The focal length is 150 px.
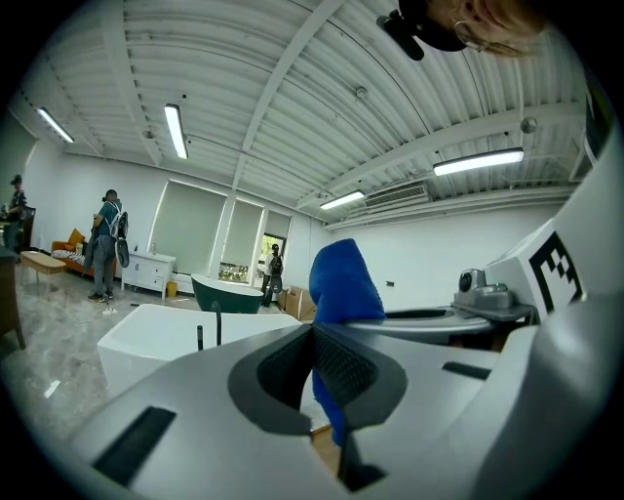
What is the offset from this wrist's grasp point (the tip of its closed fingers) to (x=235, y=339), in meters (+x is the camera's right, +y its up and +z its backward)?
(-0.512, -0.531, -0.718)

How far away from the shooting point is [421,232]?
2.611m

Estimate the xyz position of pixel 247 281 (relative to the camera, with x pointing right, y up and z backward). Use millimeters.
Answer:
(-1646, -778, -3547)

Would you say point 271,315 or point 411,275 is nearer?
point 271,315

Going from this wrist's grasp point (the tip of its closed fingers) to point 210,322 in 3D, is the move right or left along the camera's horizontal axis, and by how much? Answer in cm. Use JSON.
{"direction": "left", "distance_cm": 79.2}

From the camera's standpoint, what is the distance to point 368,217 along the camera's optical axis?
3.266 metres

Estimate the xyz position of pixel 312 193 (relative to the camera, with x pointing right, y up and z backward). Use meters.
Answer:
(0.020, 1.306, -3.211)

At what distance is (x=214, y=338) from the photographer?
755mm

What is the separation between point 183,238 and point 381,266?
4.527 m

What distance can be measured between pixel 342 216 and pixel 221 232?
3.251 m

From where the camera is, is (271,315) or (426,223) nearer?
(271,315)

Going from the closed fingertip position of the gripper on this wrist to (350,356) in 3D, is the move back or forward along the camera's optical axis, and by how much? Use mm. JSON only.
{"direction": "back", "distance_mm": 47}

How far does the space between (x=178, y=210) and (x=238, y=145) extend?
2051mm

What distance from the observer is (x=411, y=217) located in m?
2.712

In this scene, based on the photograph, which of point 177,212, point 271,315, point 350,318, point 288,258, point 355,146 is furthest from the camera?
point 288,258

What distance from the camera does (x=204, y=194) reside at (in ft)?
9.381

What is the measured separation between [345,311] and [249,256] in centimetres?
381.7

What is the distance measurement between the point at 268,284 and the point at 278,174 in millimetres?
2475

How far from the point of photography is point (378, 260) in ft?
10.801

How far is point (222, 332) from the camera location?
0.862 m

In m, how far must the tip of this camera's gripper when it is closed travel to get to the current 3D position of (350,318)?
0.023

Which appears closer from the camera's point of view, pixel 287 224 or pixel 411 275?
pixel 411 275

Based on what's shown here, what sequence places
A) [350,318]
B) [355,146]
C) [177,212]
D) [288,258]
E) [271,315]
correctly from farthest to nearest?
[288,258] > [177,212] > [355,146] > [271,315] > [350,318]

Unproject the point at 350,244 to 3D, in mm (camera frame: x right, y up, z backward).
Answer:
(35, 6, -131)

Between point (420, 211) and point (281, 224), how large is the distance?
10.902ft

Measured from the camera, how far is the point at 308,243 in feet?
14.269

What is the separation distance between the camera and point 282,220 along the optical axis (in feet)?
13.141
